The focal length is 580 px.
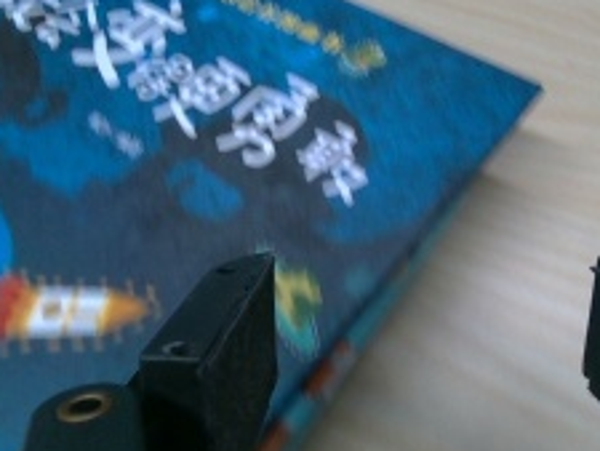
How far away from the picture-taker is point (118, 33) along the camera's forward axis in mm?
212

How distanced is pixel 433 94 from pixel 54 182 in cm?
11.5

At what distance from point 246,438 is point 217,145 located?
111 mm

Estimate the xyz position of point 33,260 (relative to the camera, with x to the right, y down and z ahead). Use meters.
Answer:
(-0.067, 0.009, 0.155)

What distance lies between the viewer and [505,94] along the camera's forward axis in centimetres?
17.5

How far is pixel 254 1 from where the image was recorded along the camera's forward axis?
214 millimetres

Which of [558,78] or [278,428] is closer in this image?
[278,428]

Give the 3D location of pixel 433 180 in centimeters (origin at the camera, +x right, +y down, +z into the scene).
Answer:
(3.8, -1.3, 16.2)

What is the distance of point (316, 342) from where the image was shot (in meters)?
0.129

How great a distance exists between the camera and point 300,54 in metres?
0.196

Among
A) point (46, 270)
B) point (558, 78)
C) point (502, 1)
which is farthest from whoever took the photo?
point (502, 1)

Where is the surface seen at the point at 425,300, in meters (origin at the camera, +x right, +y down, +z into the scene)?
(0.039, 0.023, 0.177)

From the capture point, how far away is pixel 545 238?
0.182 m

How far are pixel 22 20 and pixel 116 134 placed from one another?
0.234 feet

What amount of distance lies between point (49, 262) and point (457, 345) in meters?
0.113

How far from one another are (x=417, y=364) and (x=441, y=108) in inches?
3.07

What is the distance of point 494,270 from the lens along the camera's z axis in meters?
0.179

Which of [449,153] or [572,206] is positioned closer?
[449,153]

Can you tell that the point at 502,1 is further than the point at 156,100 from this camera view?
Yes

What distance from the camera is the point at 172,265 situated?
15.0 centimetres

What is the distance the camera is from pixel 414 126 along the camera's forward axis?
0.173 m

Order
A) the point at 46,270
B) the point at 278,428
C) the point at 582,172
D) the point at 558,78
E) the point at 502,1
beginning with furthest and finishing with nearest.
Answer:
1. the point at 502,1
2. the point at 558,78
3. the point at 582,172
4. the point at 46,270
5. the point at 278,428

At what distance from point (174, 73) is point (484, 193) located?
0.111 m
